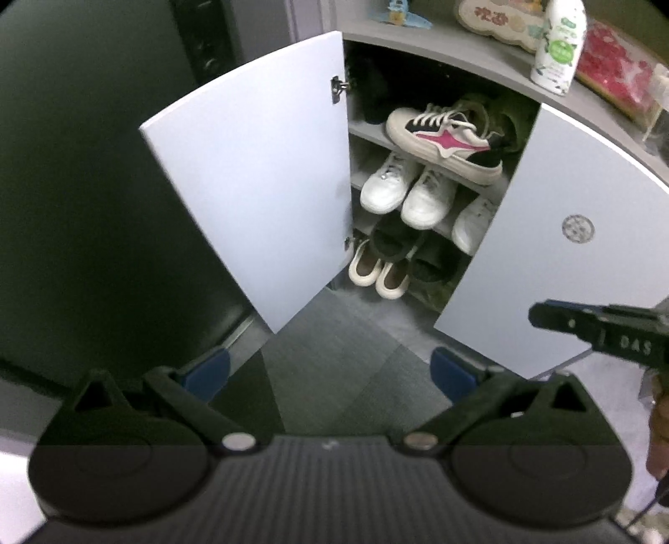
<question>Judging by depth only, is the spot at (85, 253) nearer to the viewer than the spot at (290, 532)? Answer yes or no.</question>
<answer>No</answer>
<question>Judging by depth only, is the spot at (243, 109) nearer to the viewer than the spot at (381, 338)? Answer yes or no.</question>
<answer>Yes</answer>
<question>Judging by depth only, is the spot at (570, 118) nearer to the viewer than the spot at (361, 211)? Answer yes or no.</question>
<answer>Yes</answer>
